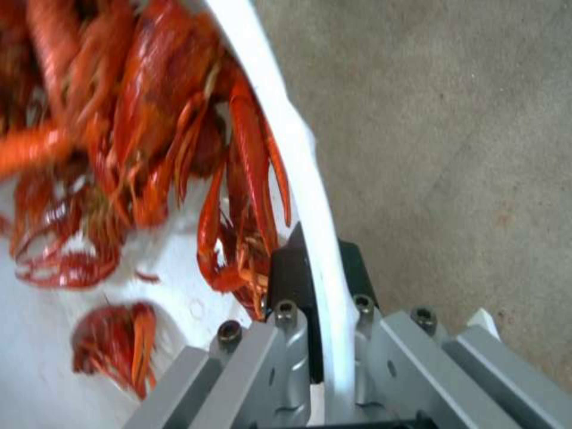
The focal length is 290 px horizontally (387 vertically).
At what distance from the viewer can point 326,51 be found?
655 mm

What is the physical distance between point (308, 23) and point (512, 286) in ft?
2.074

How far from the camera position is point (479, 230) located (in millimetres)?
639

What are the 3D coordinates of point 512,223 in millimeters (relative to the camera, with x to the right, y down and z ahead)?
(485, 13, 624)

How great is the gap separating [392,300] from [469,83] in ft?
1.300

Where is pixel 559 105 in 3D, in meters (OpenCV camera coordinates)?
(0.536, -0.162, 0.571)

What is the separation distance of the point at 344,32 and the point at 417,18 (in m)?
0.152

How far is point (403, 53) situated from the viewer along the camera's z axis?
62.0 centimetres

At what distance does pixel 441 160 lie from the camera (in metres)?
0.635

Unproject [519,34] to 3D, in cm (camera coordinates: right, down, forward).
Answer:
(45.6, -26.6, 56.8)

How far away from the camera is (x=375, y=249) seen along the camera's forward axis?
700 mm

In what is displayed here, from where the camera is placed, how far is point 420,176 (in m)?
0.650

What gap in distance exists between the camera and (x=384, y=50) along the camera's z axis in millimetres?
627

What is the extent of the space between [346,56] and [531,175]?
1.404 ft

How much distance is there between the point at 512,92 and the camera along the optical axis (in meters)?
0.585

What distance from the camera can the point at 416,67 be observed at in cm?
61.8

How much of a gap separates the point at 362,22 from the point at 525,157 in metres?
0.398

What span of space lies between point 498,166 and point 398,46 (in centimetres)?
28.4
